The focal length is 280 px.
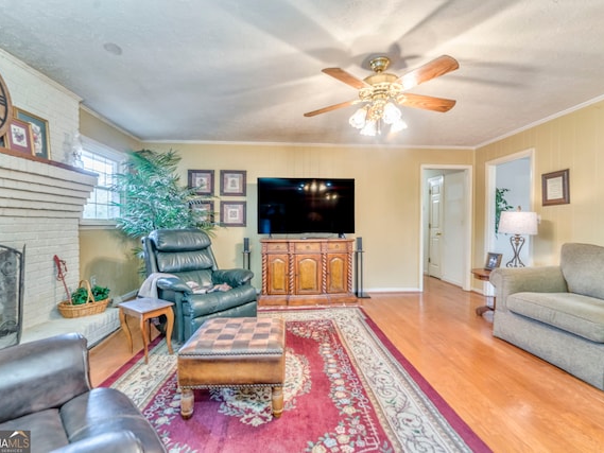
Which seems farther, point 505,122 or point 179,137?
point 179,137

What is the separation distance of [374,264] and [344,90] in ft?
9.36

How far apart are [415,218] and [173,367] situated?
13.1 ft

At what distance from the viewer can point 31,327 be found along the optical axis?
2.40 metres

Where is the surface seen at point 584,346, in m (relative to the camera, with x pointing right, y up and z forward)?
(2.02, -0.86, 2.02)

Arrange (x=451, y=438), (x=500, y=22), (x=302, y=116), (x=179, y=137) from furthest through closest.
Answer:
(x=179, y=137) > (x=302, y=116) > (x=500, y=22) > (x=451, y=438)

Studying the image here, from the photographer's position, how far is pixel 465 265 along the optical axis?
4703mm

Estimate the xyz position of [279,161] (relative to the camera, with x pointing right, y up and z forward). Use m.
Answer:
(-0.36, 1.03, 4.51)

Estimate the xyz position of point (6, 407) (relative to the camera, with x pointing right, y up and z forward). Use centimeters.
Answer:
(-102, -63, 98)

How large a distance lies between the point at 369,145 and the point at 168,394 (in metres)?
4.16

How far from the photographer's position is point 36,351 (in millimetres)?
1093

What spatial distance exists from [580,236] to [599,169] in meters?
0.71

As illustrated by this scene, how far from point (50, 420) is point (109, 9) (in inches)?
82.1

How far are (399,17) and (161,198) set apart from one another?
3.23 m

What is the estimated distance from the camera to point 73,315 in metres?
2.62

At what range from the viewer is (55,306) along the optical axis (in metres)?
2.67

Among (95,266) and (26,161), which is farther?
(95,266)

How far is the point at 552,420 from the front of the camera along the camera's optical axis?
164 cm

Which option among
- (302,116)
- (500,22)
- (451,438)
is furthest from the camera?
(302,116)

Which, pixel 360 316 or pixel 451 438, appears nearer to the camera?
pixel 451 438

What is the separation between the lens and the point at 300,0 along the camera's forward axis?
1.59 metres

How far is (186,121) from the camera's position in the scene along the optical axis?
11.5 feet

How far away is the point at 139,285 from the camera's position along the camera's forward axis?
4246 mm
